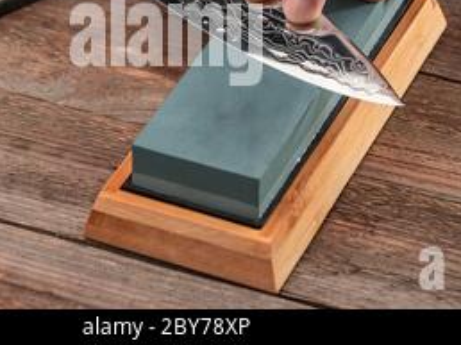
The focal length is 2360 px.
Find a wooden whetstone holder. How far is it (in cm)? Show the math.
Pixel: (297, 199)
Edges: (161, 260), (444, 27)
Size in the image = √((444 − 161)² + (260 − 27)²) = 367 px
Real size ≈ 15.7 cm
Depth = focal length × real size / size in the image = 2360 × 15.7 / 367 = 101.0 cm
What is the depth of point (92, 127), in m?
1.085
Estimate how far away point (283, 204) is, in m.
1.018
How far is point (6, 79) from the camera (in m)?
1.115
